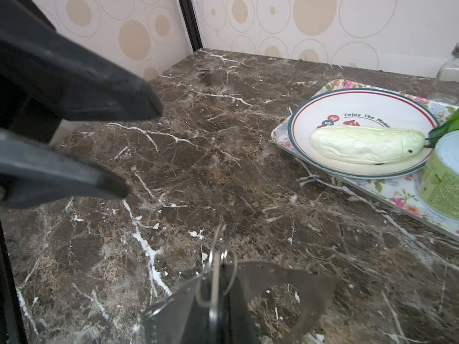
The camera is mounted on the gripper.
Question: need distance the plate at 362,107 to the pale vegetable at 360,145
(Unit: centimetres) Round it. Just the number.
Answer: 13

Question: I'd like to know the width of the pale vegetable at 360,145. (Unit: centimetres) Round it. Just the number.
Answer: 5

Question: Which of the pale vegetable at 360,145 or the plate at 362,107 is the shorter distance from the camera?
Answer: pale vegetable

